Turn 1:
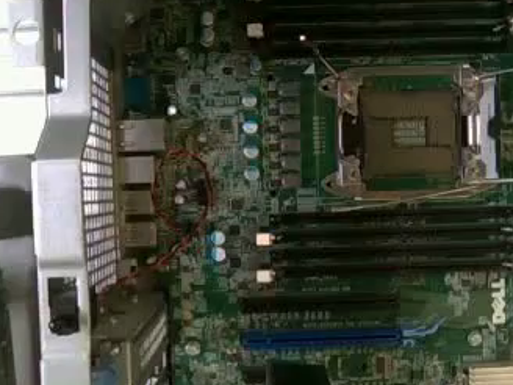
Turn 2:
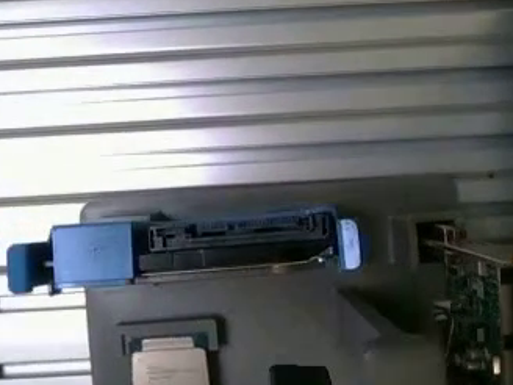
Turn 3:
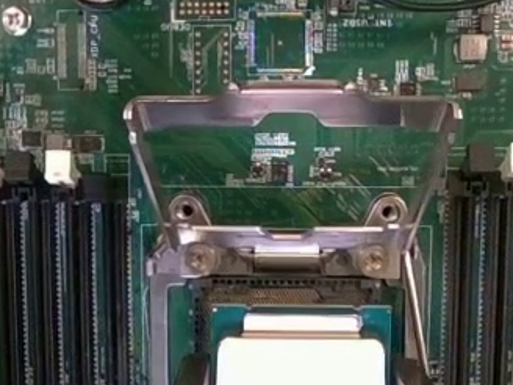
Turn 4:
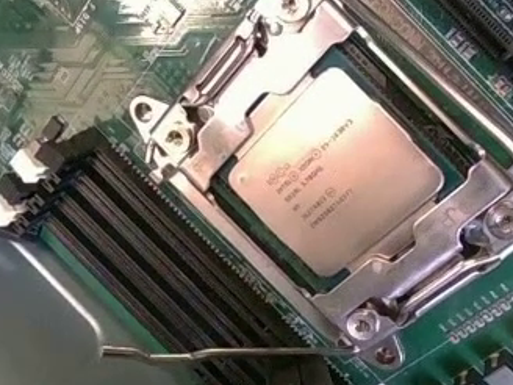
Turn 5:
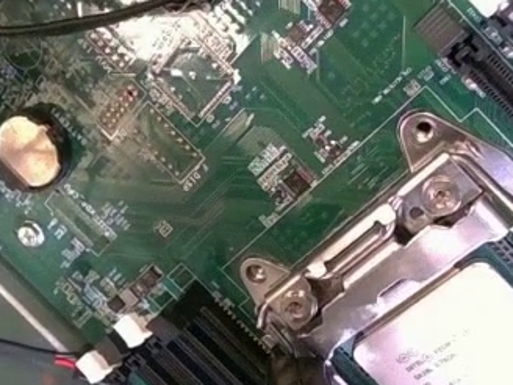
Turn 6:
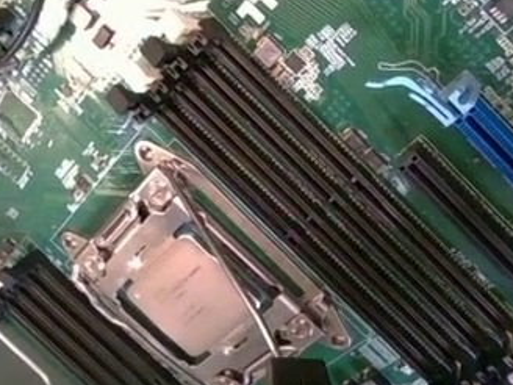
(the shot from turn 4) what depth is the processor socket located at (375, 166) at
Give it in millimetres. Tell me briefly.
I'd say 147 mm.
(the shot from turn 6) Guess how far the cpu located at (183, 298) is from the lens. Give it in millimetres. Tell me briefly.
Maybe 228 mm.
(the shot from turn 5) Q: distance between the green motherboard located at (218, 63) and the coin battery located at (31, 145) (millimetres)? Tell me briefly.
About 58 mm, straight-line.
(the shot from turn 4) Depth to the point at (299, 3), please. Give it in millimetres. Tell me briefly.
Roughly 142 mm.
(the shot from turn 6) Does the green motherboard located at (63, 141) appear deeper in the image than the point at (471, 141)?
Yes.
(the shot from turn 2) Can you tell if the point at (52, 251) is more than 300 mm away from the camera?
No.
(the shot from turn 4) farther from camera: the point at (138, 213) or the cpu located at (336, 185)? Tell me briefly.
I think the point at (138, 213).
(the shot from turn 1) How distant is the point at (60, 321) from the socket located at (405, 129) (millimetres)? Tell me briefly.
I get 231 mm.
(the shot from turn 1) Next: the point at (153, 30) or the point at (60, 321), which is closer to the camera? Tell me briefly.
I'd say the point at (60, 321).
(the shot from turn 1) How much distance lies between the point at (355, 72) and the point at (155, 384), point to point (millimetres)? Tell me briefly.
I'd say 206 mm.
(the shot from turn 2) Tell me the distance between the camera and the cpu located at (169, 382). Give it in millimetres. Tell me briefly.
I'd say 329 mm.
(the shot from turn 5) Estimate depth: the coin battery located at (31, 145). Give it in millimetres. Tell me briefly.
Around 166 mm.
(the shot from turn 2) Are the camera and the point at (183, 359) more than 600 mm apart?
No.
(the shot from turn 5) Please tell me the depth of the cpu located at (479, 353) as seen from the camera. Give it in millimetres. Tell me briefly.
The camera is 144 mm from the cpu located at (479, 353).
